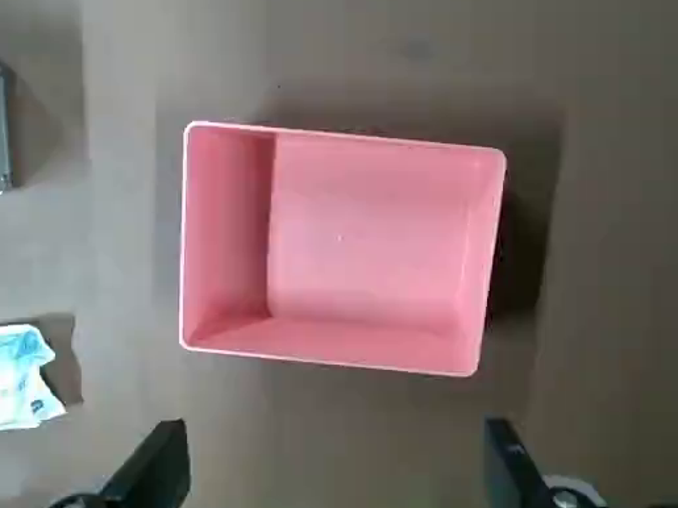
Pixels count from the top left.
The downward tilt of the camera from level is 78 degrees.
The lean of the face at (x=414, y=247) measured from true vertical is 89 degrees.
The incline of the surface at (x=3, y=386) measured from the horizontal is 2 degrees.
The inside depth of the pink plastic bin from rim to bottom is 0.097 m.
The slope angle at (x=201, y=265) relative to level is 84 degrees.
